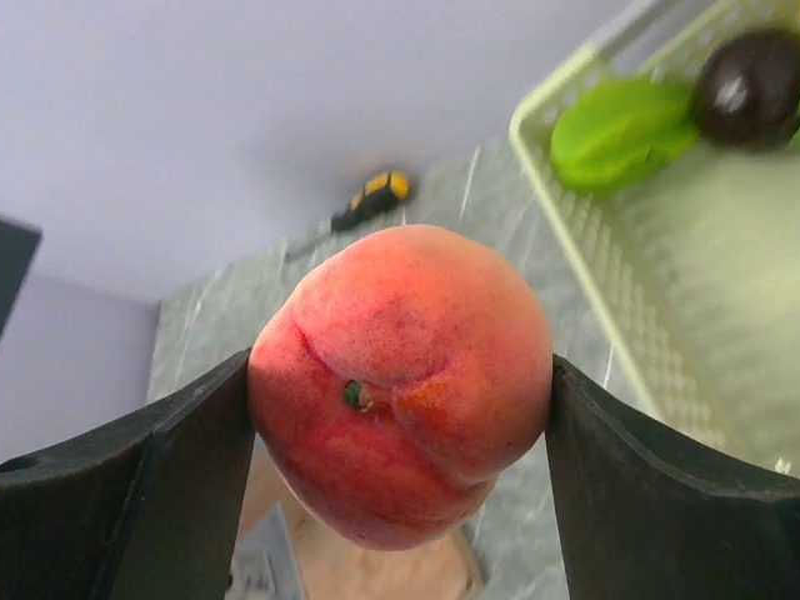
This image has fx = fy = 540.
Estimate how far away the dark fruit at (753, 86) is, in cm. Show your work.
Real size ~ 4.8 cm
Endpoints: (701, 71), (799, 99)
Apparent size = sqrt((799 - 701)**2 + (99 - 71)**2) = 102 px
Distance = focal length * real size / apparent size = 540 * 4.8 / 102 = 25.4 cm
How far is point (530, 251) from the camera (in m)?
0.399
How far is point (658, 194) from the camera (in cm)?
33.9
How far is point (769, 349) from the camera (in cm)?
28.0
